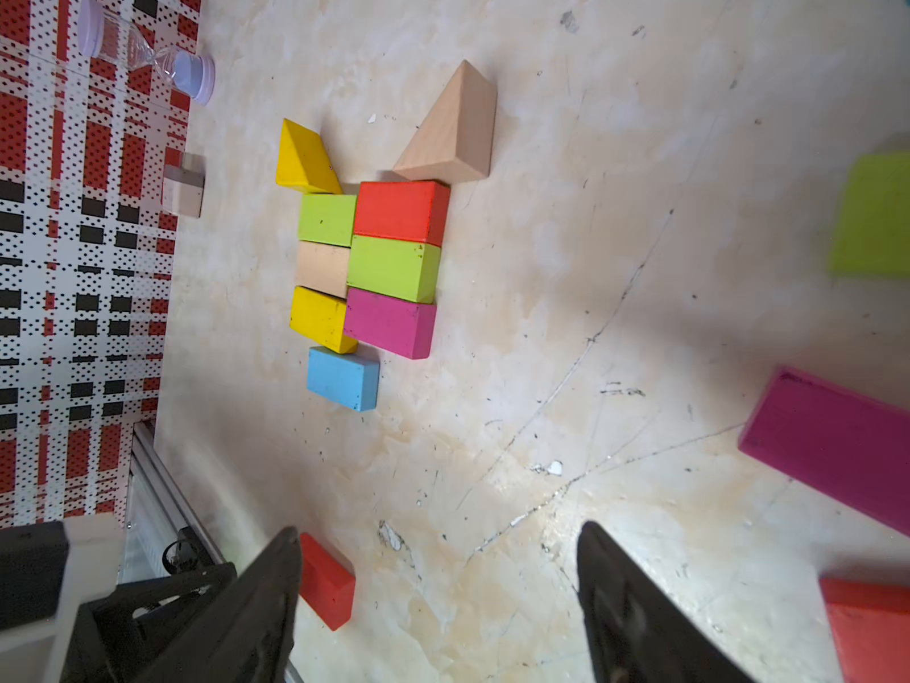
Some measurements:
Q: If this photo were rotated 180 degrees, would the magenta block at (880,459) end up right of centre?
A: no
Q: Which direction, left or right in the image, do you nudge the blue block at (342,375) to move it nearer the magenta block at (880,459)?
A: right
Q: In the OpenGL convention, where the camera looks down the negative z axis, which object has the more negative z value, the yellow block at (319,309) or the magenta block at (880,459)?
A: the yellow block
